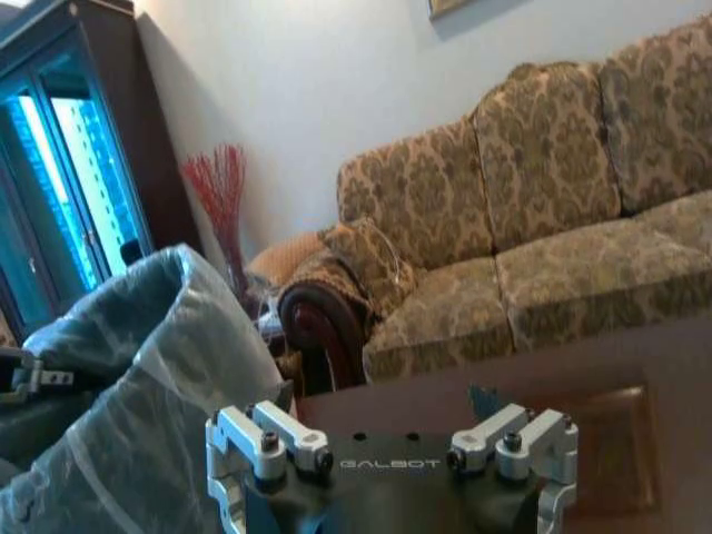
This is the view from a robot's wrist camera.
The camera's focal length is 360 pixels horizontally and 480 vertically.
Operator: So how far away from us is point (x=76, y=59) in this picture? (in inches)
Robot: 83 in
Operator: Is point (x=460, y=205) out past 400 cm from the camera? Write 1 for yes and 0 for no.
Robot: 0
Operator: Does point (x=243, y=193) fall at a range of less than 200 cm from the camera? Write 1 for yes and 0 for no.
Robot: 0
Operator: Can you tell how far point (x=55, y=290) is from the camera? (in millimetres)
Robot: 2663 mm
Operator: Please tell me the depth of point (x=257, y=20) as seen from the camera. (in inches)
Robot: 84 in
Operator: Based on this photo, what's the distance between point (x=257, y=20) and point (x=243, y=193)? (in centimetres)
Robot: 79 cm
